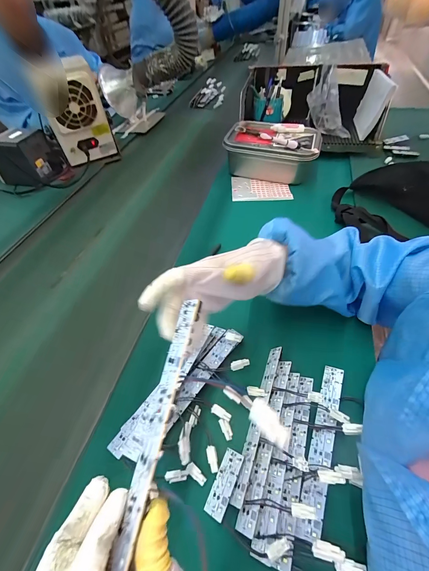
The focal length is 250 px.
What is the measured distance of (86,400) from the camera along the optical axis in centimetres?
47.5

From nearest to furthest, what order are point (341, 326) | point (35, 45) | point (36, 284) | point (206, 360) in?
point (206, 360) → point (341, 326) → point (36, 284) → point (35, 45)

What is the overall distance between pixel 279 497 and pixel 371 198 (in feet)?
2.052

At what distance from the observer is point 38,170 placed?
0.741m

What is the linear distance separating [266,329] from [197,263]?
7.97 inches

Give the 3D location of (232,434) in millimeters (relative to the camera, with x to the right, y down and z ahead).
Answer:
(22, 188, 320)

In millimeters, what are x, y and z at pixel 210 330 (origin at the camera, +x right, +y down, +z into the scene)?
(-7, 69, 388)

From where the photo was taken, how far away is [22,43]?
3.331 feet

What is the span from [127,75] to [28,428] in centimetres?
114.8

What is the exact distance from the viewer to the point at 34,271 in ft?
1.697

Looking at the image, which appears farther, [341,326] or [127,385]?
[341,326]

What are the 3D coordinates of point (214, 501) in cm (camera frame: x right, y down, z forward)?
(0.0, 23.8, 27.8)

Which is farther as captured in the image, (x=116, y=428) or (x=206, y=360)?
(x=206, y=360)

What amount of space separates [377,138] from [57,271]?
3.035 feet

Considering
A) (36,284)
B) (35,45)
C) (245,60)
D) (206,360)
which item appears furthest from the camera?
(245,60)

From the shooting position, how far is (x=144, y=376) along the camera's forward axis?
35.5cm

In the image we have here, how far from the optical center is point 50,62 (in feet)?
3.482

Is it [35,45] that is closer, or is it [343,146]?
[343,146]

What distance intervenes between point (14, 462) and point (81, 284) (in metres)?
0.305

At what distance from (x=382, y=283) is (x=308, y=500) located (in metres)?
0.271

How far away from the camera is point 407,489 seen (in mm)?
179

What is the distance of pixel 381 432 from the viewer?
23.4 centimetres

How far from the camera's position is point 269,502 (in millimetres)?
272
